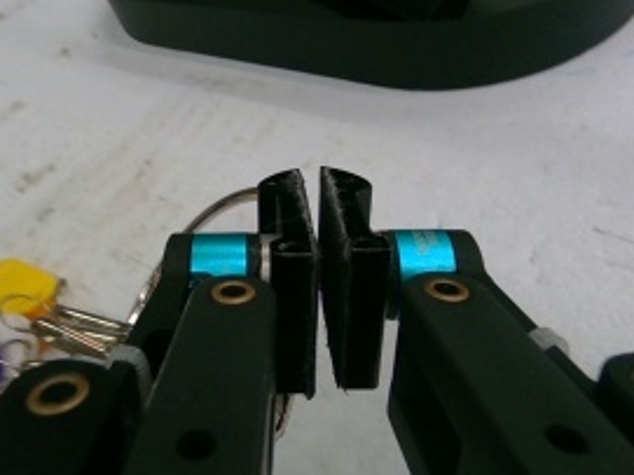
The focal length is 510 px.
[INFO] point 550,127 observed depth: 7.1 in
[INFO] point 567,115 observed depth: 7.2 in
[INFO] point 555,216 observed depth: 6.3 in
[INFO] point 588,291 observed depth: 5.6 in
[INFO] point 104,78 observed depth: 10.7 in
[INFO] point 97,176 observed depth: 8.7 in
